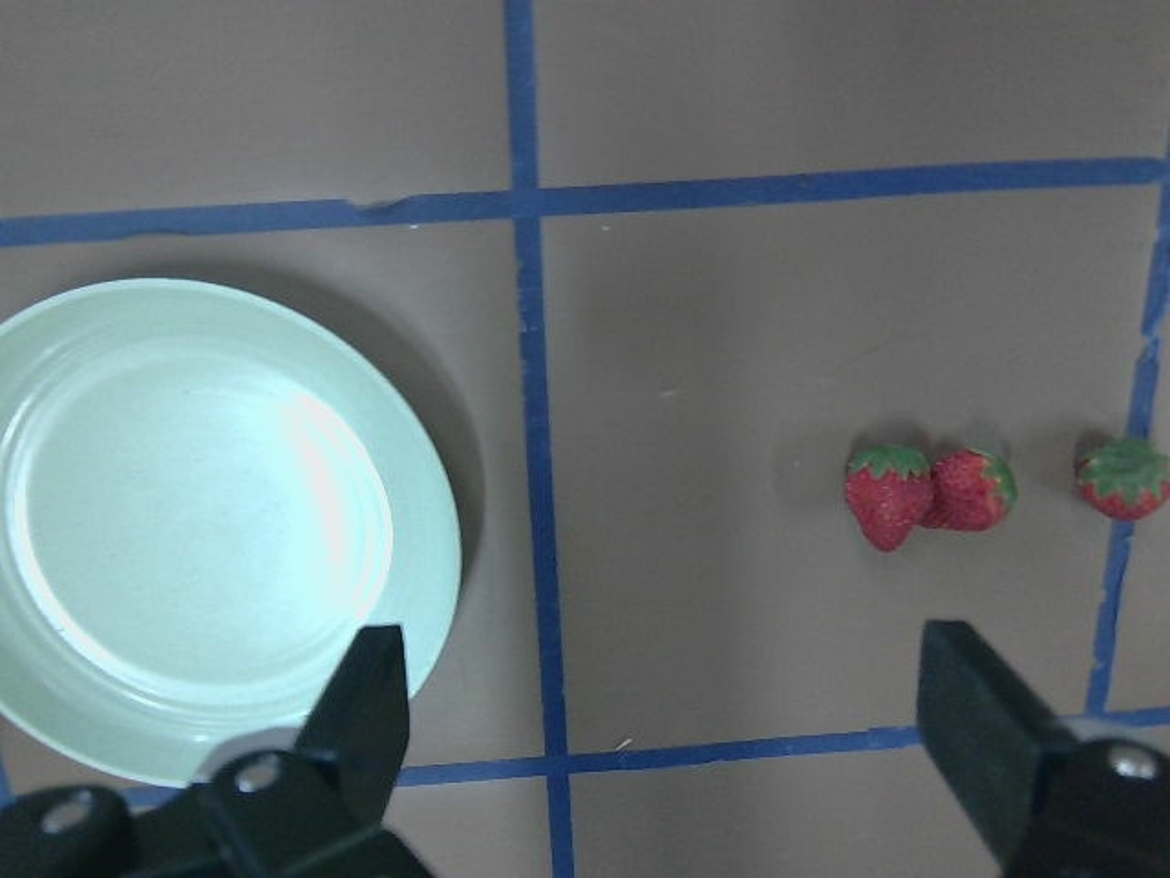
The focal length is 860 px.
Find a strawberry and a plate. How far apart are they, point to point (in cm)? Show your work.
Strawberry: at (887, 476), depth ≈ 31.5 cm
Plate: at (225, 494), depth ≈ 32.3 cm
Offset across the image ≈ 24.8 cm
Depth offset = 32.3 - 31.5 = 0.8 cm
Straight-line distance = sqrt(offset across the image^2 + depth offset^2) = sqrt(24.8^2 + 0.8^2) = 24.8 cm
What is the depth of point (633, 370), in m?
0.325
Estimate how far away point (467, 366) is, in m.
0.321
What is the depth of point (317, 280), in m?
0.310
